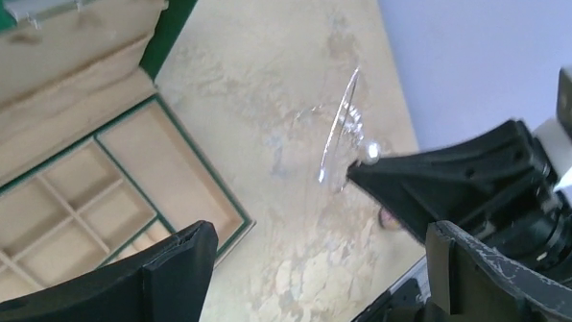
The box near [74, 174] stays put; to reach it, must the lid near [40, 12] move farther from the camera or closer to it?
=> farther
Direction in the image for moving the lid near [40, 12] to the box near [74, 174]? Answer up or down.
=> down
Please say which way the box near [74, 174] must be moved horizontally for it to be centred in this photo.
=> right
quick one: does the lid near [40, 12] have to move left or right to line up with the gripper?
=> right
